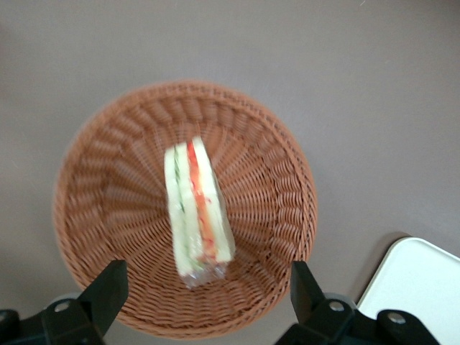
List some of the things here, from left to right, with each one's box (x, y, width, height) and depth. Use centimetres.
1. brown wicker basket: [54, 81, 263, 258], 34.9 cm
2. wrapped sandwich: [165, 137, 70, 151], 24.9 cm
3. white plastic tray: [358, 238, 102, 107], 37.7 cm

